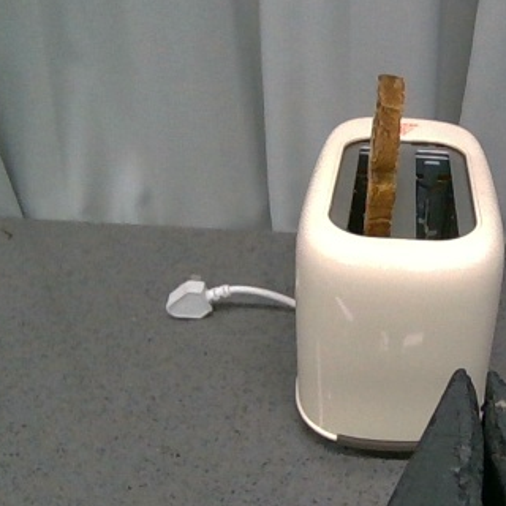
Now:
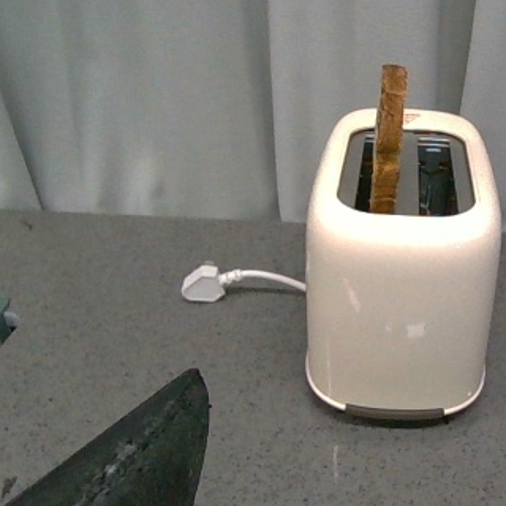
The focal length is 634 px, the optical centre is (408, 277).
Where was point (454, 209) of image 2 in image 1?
[454, 229]
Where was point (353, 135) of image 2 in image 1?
[347, 146]
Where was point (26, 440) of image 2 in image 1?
out of view
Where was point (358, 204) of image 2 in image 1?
[351, 224]
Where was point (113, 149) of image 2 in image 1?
[97, 155]
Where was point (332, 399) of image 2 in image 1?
[323, 428]
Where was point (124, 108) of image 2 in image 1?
[108, 112]
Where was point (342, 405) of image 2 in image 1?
[333, 435]
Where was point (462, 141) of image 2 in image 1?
[462, 154]
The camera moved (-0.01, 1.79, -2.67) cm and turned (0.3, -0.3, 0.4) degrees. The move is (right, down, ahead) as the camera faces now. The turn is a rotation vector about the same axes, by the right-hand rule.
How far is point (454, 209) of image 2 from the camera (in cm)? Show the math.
In image 1: (454, 229)
Lens distortion: small
Without the rotation = (454, 229) rotated by (-0.3, 0.3, -0.4) degrees = (457, 232)
Shift in y = 232 − 209 = 23 px
Pixels from centre = 232 − 277 = -45 px
Depth = (focal length × move down − pixels from centre × move ahead) / shift = (634 × 1.79 − (-45) × (-2.67)) / 23 = (1134.86 − 120.15) / 23 = 1014.71 / 23 = 44.1 cm
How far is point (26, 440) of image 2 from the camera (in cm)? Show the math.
In image 1: out of view, so can't triangulate
Depth ≈ 44.2 cm
